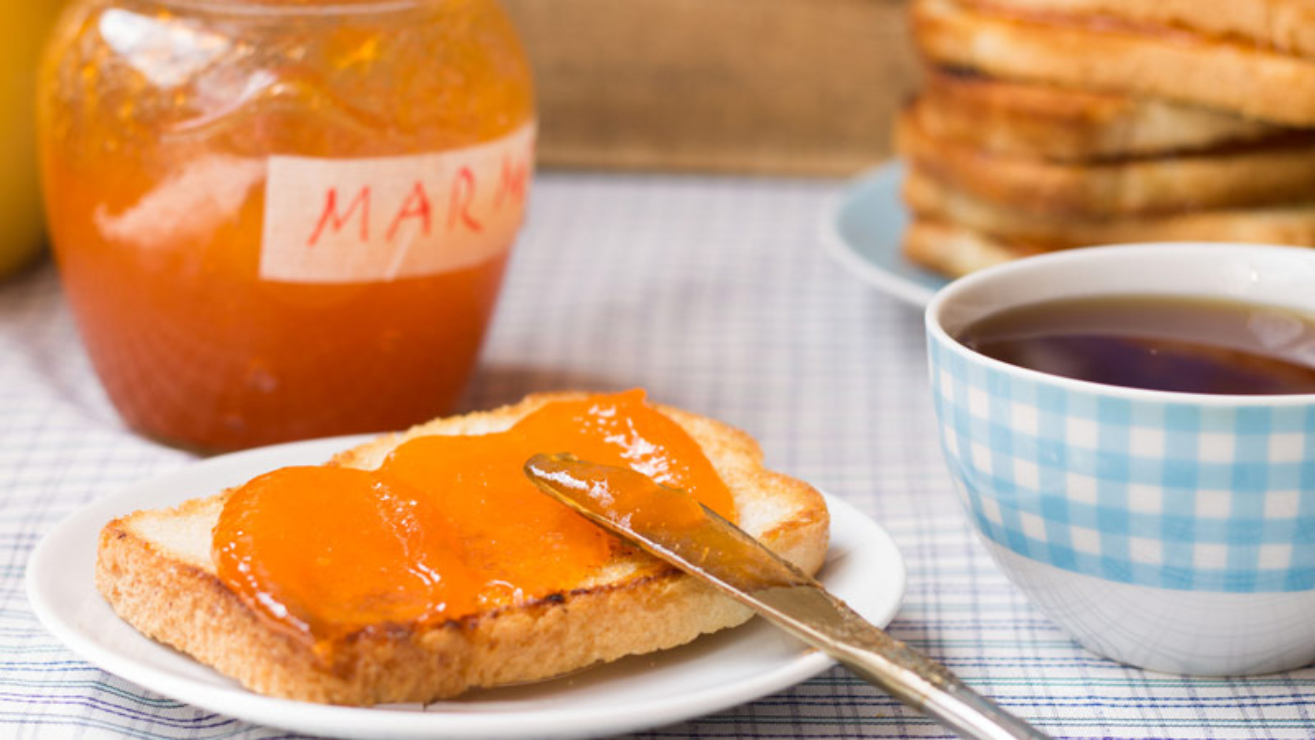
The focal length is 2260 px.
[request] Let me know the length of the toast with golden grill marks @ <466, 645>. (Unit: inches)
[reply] Around 4.5 inches.
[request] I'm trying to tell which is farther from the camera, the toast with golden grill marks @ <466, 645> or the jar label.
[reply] The jar label.
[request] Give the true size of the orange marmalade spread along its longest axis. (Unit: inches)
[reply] Around 3.2 inches.
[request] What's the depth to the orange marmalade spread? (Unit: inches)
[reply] Around 14.7 inches.
